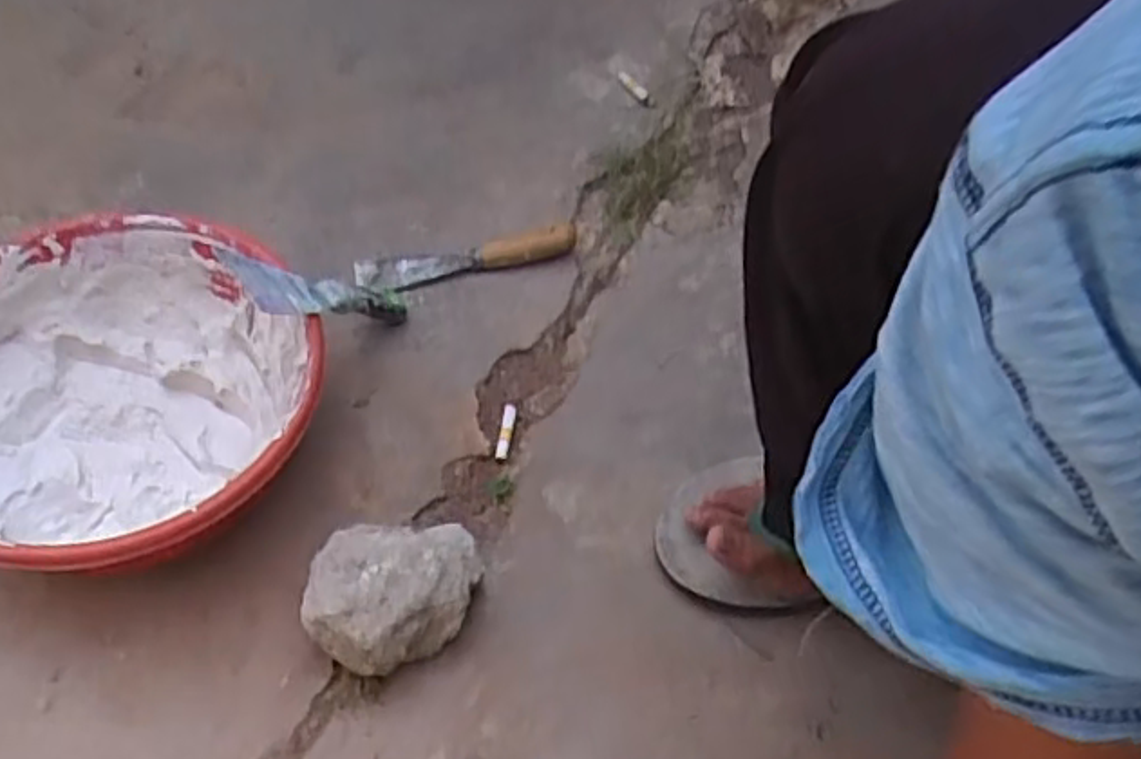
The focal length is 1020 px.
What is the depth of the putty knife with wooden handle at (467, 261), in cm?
78.3
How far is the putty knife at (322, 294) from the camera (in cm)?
66.8
